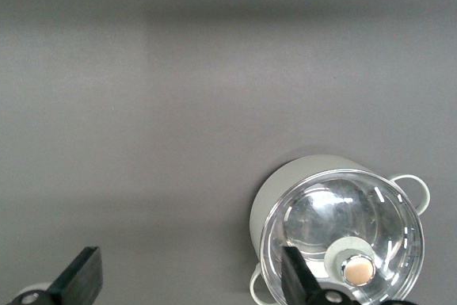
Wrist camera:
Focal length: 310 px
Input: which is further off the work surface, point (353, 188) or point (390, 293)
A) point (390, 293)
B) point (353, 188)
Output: A
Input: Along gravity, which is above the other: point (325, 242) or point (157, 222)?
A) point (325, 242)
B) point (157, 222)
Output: A
